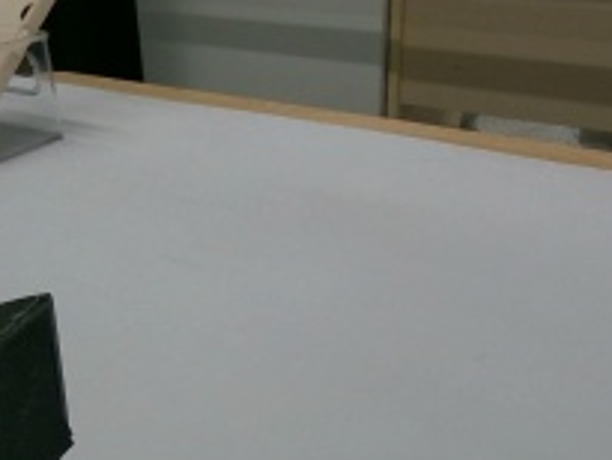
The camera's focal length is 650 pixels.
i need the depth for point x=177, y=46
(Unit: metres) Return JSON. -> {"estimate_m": 1.825}
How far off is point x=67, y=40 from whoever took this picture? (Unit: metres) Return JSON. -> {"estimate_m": 1.365}
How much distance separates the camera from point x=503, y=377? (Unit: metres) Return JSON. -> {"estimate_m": 0.233}
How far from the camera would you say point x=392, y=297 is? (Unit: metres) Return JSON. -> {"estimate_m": 0.283}
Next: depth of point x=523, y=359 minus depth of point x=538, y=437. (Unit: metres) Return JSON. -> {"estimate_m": 0.035}
